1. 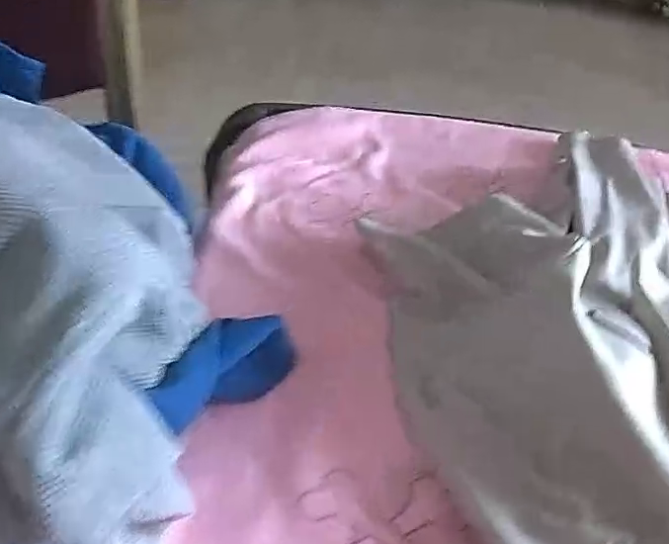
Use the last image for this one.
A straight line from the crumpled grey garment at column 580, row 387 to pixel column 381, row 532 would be 12 cm long.
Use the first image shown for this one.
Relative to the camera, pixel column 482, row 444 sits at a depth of 34 cm.
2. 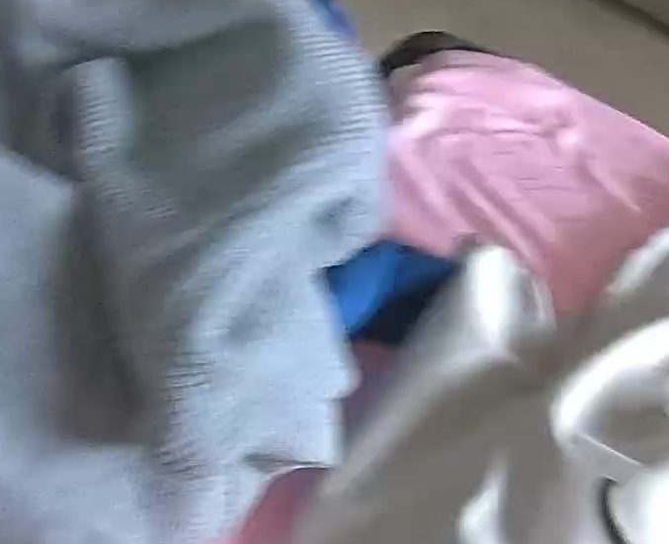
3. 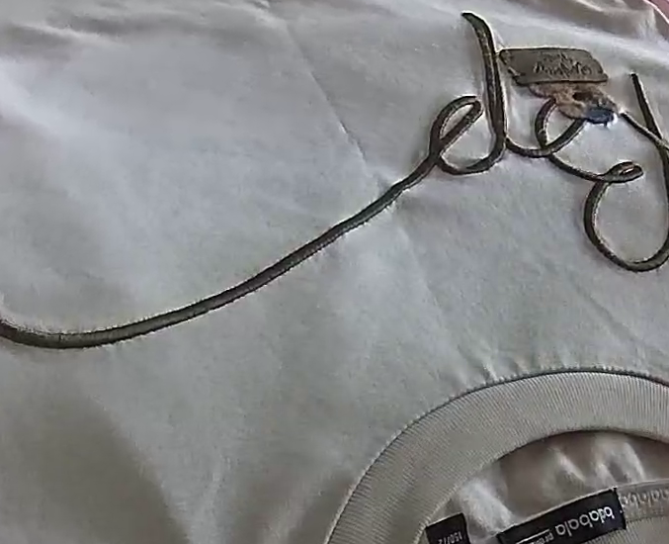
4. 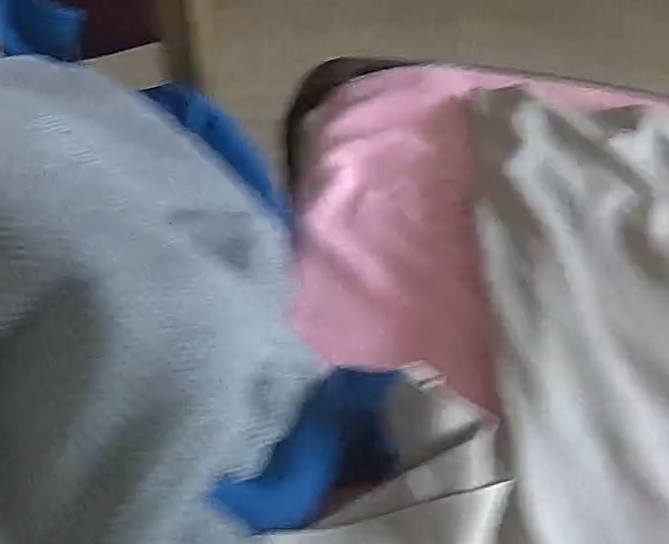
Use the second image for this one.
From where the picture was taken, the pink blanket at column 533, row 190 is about 47 cm away.
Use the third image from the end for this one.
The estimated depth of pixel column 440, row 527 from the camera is 27 cm.
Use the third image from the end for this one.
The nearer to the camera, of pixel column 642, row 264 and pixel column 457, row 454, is pixel column 457, row 454.
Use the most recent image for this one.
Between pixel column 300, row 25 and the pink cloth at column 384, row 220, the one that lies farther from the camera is pixel column 300, row 25.
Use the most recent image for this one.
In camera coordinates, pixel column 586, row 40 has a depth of 145 cm.
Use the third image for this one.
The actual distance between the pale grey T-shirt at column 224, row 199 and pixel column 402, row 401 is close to 9 cm.
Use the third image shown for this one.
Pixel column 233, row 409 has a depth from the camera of 18 cm.
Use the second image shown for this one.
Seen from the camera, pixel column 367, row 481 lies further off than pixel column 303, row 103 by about 8 cm.
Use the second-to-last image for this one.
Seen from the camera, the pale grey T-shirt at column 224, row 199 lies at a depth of 23 cm.
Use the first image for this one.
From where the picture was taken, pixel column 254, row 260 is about 48 cm away.
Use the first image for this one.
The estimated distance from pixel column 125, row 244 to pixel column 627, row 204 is 40 cm.
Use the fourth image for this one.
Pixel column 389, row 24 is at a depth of 149 cm.
